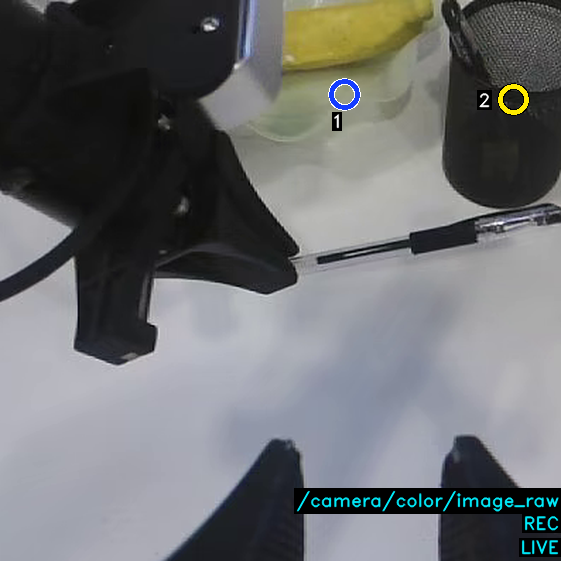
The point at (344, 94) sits 0.426 metres from the gripper's fingertips.
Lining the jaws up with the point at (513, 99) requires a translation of 0.082 metres right and 0.023 metres up.
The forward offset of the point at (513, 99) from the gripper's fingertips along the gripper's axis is 0.278 metres.
